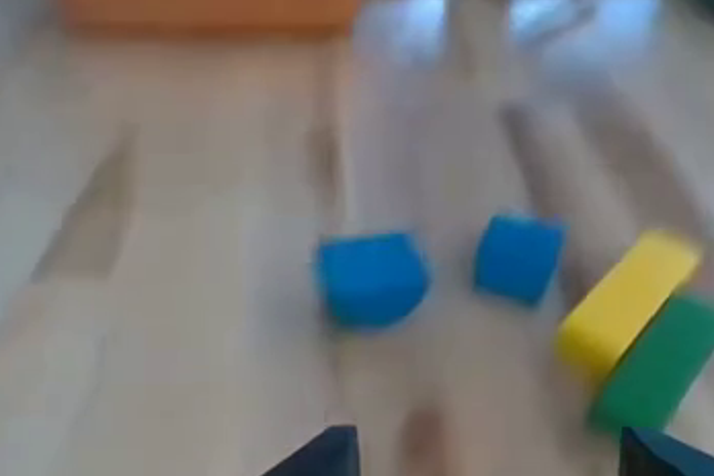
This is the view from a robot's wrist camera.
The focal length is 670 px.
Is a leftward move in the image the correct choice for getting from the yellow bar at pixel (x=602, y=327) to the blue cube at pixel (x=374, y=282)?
yes
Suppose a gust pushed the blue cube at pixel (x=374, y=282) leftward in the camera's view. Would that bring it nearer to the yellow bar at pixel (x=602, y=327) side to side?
no
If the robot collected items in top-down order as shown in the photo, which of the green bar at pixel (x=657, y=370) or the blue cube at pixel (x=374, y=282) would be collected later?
the green bar
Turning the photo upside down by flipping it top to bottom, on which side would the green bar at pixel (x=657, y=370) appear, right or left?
right
